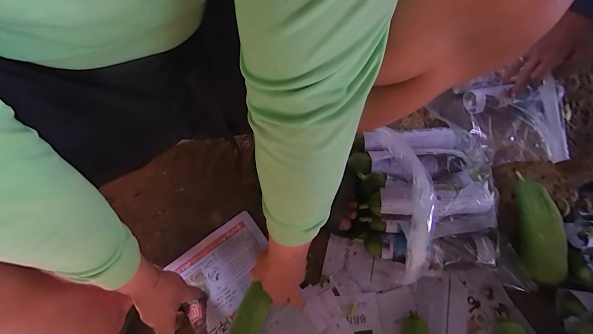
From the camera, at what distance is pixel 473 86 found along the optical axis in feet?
2.16

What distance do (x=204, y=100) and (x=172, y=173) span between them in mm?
345

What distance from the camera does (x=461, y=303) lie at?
1.726 ft

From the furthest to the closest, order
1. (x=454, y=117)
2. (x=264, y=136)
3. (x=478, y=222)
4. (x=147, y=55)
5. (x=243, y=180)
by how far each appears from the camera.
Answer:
(x=454, y=117), (x=243, y=180), (x=478, y=222), (x=147, y=55), (x=264, y=136)

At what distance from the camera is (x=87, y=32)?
217 mm

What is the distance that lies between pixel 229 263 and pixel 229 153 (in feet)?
0.78

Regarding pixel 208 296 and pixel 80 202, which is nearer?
pixel 80 202

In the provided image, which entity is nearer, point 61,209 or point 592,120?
point 61,209

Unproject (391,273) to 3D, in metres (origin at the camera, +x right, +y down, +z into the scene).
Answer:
(0.181, 0.205, 0.540)

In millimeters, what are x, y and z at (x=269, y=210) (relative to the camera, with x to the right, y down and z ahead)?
(-30, 48, 308)

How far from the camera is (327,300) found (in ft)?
1.74

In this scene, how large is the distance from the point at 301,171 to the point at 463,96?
0.61 metres

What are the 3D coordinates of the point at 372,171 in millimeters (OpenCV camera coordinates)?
(154, 9, 572)

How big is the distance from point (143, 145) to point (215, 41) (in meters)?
0.18

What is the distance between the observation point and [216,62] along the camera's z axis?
0.30 m

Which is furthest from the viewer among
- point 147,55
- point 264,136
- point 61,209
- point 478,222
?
point 478,222

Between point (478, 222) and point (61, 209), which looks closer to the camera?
point (61, 209)

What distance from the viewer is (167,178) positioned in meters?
0.62

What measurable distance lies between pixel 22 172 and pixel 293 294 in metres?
0.38

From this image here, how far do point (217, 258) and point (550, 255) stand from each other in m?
0.61

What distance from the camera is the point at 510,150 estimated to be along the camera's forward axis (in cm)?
64.3

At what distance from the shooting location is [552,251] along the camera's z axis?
0.50 meters

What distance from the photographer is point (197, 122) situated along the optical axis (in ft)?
1.24
